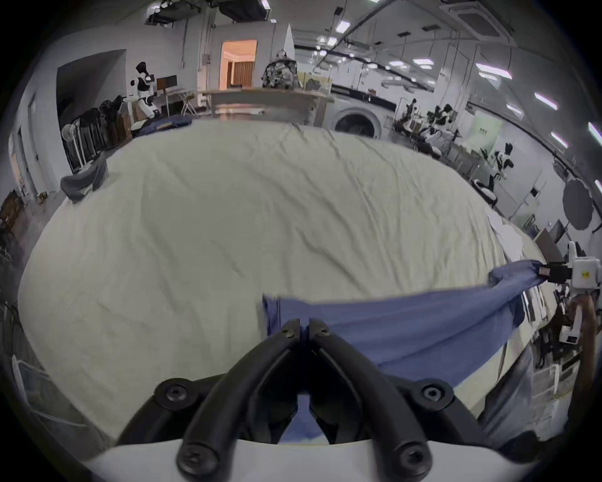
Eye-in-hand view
What is the distance between the camera and point (361, 256)?
=> 269 mm
What is the distance between the camera and point (421, 345)?
=> 153 mm
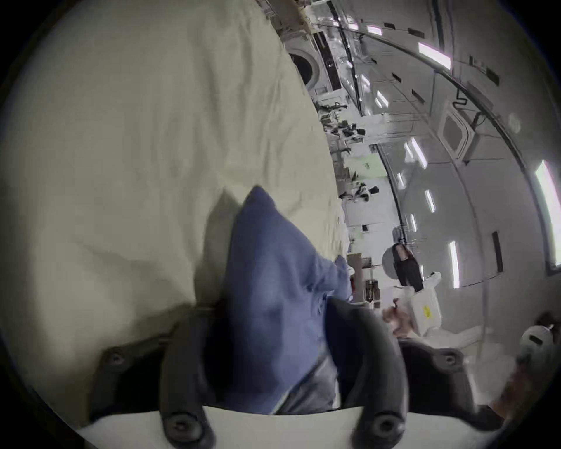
What is the distance between the camera and point (297, 124)?
=> 295 mm
What is the distance between the camera and point (273, 142)?
=> 181 mm
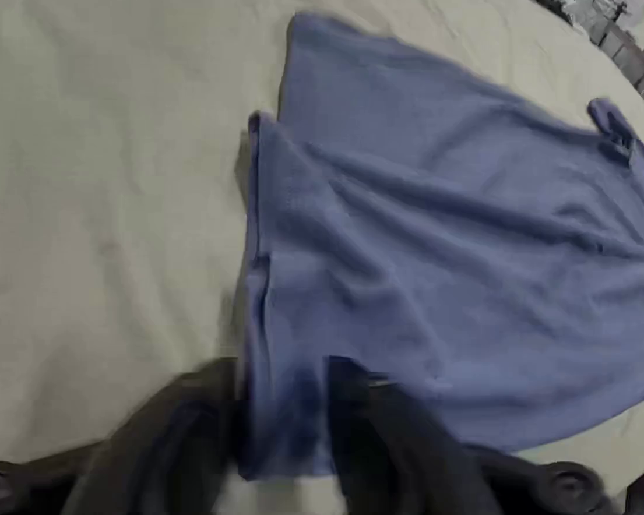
What is the distance between the camera and point (108, 420)?
=> 106 mm
What is the distance between the camera and point (319, 236)?
=> 160 mm
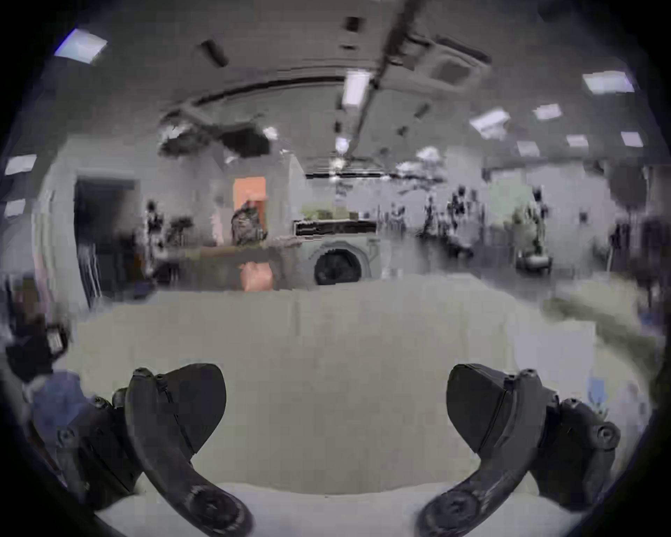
What is the distance between the camera and point (310, 311)?
=> 630 mm
What is the distance between the camera and point (451, 339)?
=> 419 mm
